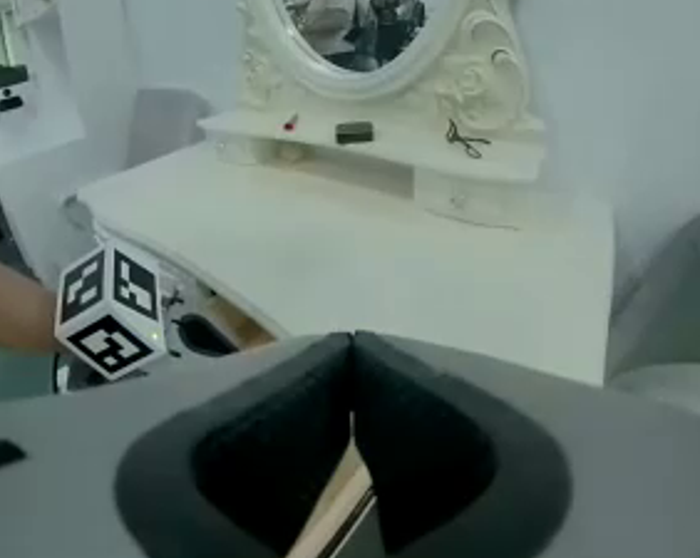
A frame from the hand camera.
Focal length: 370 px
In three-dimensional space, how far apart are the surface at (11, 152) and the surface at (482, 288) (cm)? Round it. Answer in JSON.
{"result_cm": 155}
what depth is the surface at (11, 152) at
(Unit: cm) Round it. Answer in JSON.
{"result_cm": 103}
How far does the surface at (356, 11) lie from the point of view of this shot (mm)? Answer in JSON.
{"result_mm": 574}
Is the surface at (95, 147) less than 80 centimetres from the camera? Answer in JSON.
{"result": false}
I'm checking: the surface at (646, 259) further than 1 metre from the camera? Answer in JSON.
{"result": false}
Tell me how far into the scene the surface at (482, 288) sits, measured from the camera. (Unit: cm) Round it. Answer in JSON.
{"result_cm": 44}
